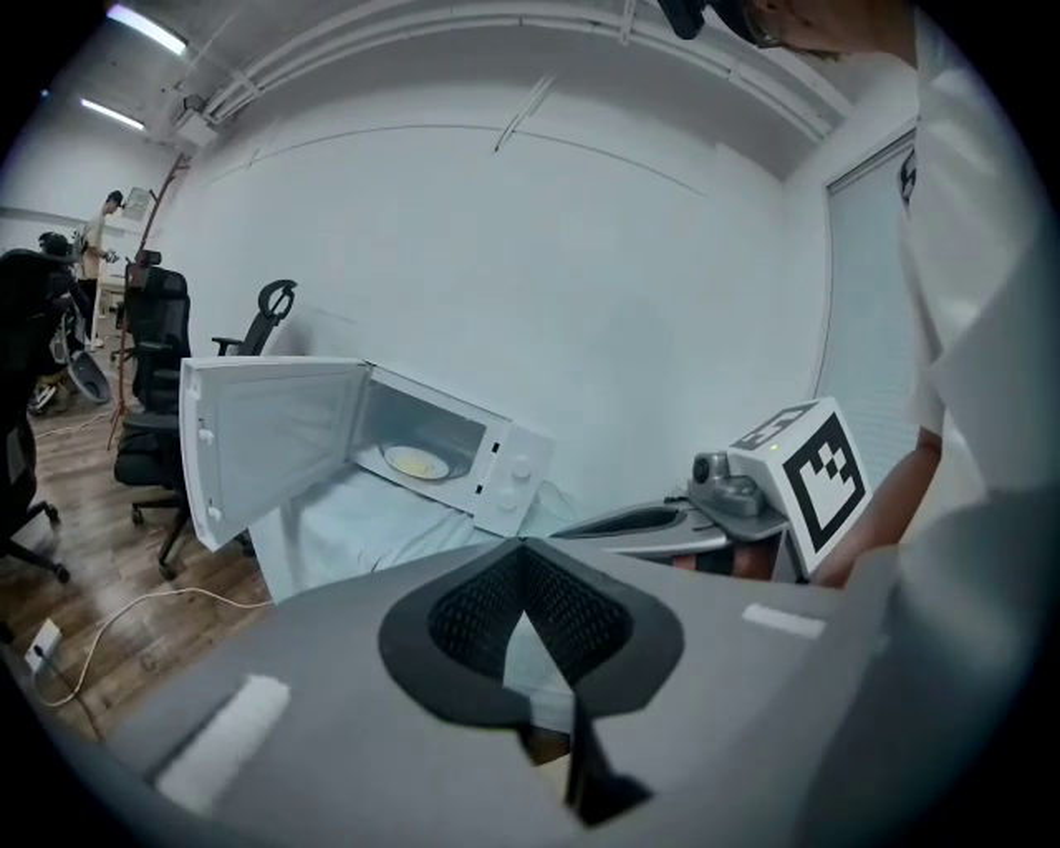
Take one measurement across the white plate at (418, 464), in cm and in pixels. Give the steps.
Real size ≈ 15.9 cm
Edges: (383, 452), (448, 473)
Size in pixels = √((448 − 383)² + (473 − 452)²) = 68 px
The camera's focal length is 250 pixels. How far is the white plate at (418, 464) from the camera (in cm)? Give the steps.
Depth = focal length × real size / size in pixels = 250 × 15.9 / 68 = 58.5 cm
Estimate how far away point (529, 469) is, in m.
0.48
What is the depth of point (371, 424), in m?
0.55
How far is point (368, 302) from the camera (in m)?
0.86
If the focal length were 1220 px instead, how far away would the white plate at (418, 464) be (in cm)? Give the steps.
Depth = focal length × real size / size in pixels = 1220 × 15.9 / 68 = 285.3 cm
